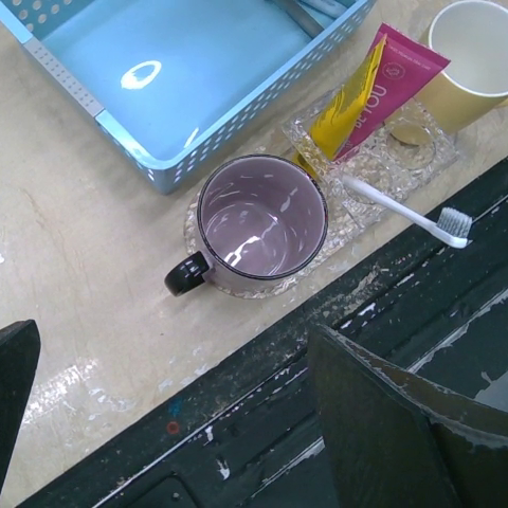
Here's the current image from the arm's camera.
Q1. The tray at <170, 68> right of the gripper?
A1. No.

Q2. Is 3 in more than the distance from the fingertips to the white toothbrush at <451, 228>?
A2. No.

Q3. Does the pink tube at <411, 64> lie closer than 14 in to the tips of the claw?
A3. Yes.

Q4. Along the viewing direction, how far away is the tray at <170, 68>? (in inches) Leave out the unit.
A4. 16.8

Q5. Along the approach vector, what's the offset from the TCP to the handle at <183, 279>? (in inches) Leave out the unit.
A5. 4.5

